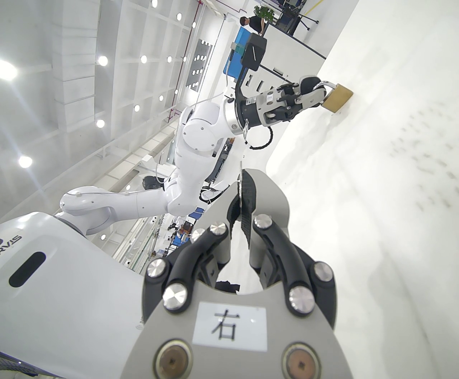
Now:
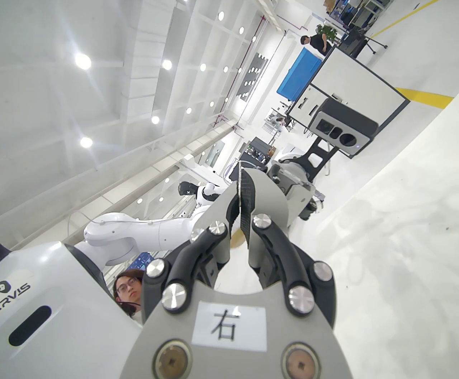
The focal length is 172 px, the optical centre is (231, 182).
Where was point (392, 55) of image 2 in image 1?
[323, 28]
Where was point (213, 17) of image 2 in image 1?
[145, 4]
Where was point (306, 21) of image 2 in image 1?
[243, 3]
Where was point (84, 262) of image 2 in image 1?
[68, 223]
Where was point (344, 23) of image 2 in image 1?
[280, 3]
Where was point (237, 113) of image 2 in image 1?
[190, 104]
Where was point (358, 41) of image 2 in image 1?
[293, 19]
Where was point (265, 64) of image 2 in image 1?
[210, 51]
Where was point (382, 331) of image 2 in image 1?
[304, 191]
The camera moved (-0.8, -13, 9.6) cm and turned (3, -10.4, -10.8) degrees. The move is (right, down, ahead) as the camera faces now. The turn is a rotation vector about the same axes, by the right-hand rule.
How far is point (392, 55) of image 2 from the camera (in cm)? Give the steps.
Match in image 1: (323, 28)
Lens distortion: too large to triangulate
Depth by eye ≈ 236.9 cm
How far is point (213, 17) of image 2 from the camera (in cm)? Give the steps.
Match in image 1: (145, 4)
Lens distortion: too large to triangulate
Depth by eye ≈ 372.6 cm
